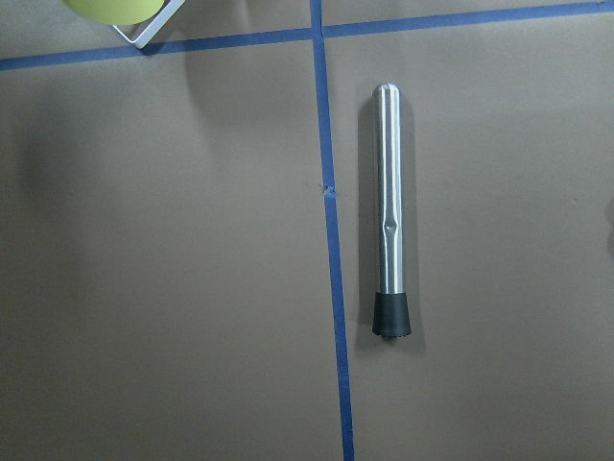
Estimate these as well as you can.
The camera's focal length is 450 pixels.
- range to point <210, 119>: 15.2 in.
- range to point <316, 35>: 14.9 in.
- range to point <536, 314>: 15.1 in.
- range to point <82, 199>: 15.5 in.
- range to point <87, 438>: 15.9 in.
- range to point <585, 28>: 14.5 in.
